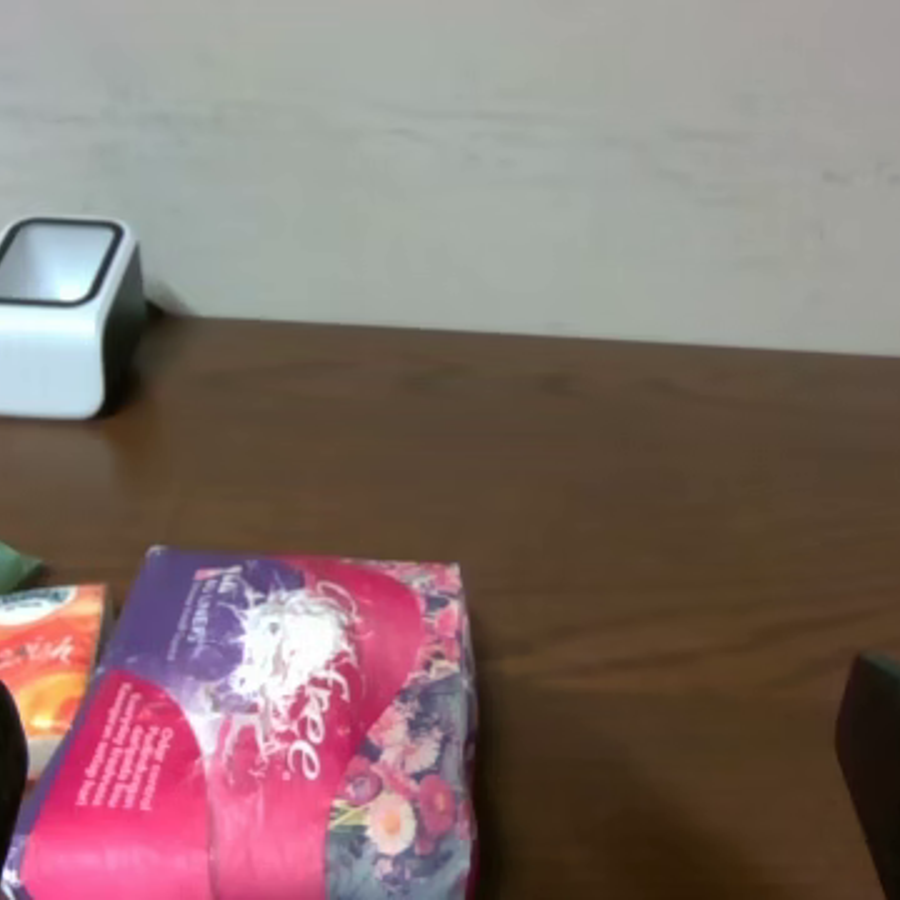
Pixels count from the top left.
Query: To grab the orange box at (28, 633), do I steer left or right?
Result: Looks like left.
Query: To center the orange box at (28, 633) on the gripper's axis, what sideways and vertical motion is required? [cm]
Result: The sideways and vertical offset from the gripper's axis to the orange box at (28, 633) is 13.8 centimeters to the left and 10.9 centimeters down.
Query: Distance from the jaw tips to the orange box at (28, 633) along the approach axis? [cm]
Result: Close to 16.2 centimeters.
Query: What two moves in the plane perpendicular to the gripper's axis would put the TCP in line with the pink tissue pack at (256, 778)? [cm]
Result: Move 4.2 centimeters to the left and 9.6 centimeters down.
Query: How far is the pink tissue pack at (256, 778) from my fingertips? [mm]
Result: 135 millimeters in a straight line.
